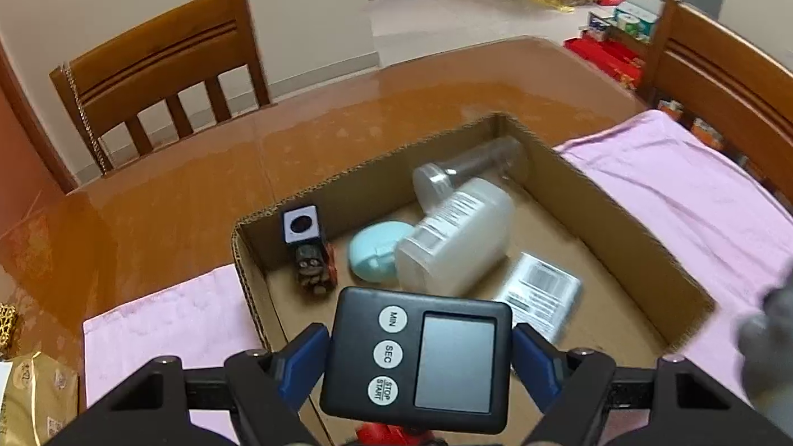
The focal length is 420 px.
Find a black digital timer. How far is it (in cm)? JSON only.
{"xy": [418, 366], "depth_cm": 14.1}
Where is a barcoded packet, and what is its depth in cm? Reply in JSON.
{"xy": [544, 296], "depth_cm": 28.3}
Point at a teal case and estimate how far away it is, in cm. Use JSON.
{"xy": [376, 251], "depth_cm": 31.0}
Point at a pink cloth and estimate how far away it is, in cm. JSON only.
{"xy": [707, 203], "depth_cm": 36.5}
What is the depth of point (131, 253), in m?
0.365
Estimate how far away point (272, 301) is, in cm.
31.0
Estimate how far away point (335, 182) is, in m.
0.315
